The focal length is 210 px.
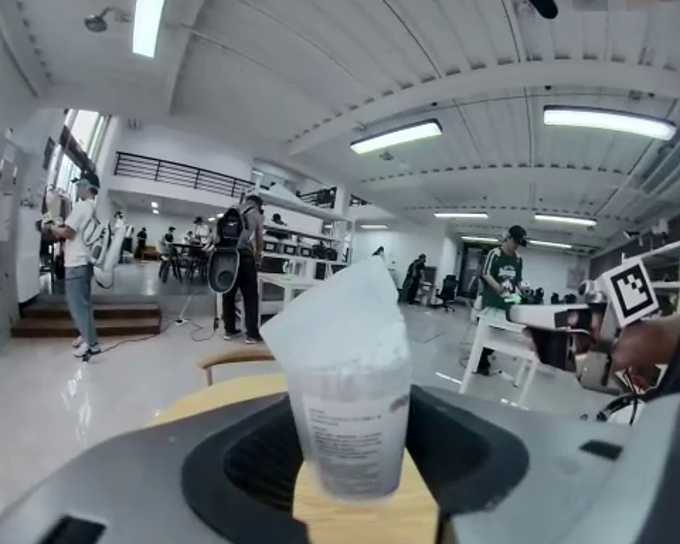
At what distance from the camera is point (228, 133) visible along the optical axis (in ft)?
9.05

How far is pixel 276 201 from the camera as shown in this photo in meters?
3.12

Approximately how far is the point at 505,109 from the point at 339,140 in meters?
2.30

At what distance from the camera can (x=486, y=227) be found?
201.52 inches

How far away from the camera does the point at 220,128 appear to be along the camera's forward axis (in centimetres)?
265.4

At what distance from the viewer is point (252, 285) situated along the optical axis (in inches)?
86.33

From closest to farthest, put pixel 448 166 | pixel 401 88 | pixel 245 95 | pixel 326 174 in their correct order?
pixel 401 88 → pixel 245 95 → pixel 448 166 → pixel 326 174

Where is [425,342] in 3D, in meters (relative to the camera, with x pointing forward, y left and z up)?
(3.069, -1.331, -1.089)

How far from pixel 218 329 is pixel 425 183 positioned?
14.180 ft

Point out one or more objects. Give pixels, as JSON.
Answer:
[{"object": "cotton swab container", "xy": [349, 420]}]

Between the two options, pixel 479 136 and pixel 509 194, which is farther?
pixel 509 194

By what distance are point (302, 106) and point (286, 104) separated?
20.0 cm

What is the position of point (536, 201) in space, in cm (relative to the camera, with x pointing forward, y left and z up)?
(329.3, -395.3, 149.8)

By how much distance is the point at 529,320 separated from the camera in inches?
8.23

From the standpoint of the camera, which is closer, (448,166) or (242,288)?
(242,288)

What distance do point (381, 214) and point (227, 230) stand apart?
430.4 centimetres

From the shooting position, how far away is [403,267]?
572.5 cm

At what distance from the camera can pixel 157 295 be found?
2502 millimetres
